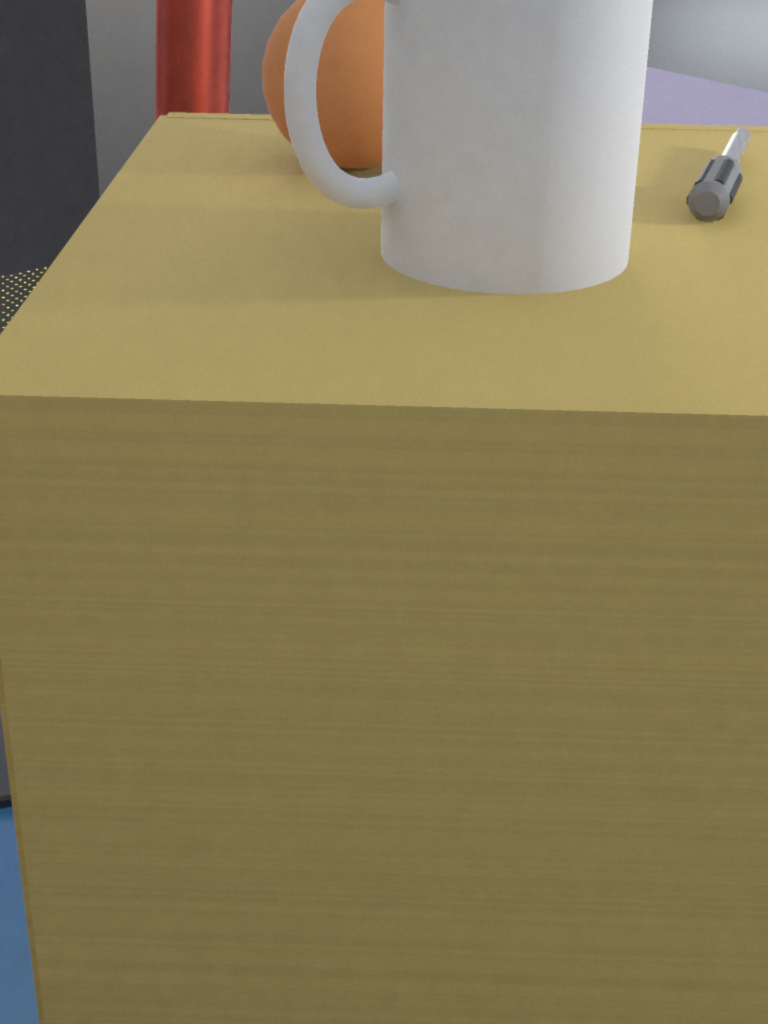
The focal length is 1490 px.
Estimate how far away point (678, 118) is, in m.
5.224
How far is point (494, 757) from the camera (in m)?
0.449
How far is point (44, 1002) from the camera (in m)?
0.501
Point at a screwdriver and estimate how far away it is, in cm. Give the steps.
Location: (719, 180)
Edge pixels: (705, 164), (740, 183)
Span in the image = √((740 − 705)² + (183 − 164)²) = 40 px
Real span ≈ 1.5 cm
Depth = focal length × real span / span in the image = 1490 × 1.5 / 40 = 55.9 cm
